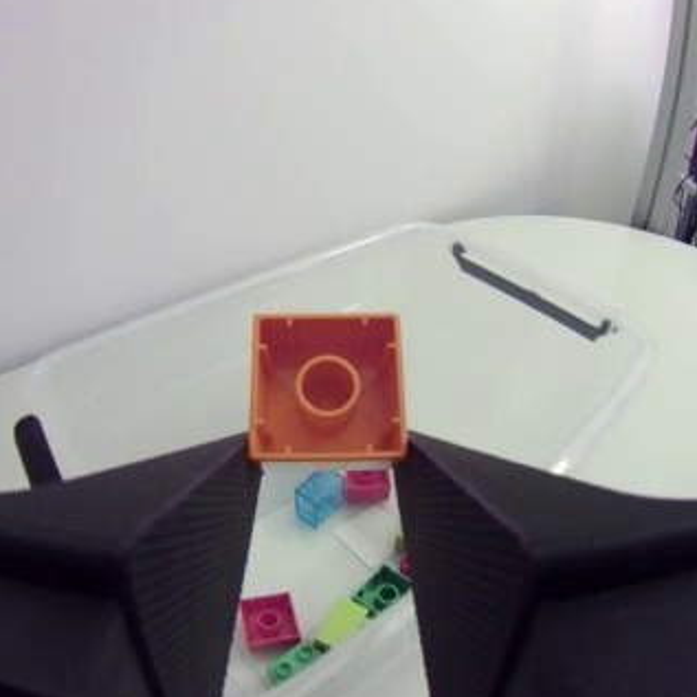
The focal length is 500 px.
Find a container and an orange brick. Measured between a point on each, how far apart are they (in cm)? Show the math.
Container: at (150, 352), depth ≈ 24.0 cm
Orange brick: at (328, 388), depth ≈ 11.0 cm
Offset across the image ≈ 8.9 cm
Depth offset = 24.0 - 11.0 = 13.0 cm
Straight-line distance = sqrt(offset across the image^2 + depth offset^2) = sqrt(8.9^2 + 13.0^2) = 15.8 cm
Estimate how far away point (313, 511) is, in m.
0.325
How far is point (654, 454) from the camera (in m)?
0.375
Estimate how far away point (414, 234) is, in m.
0.332
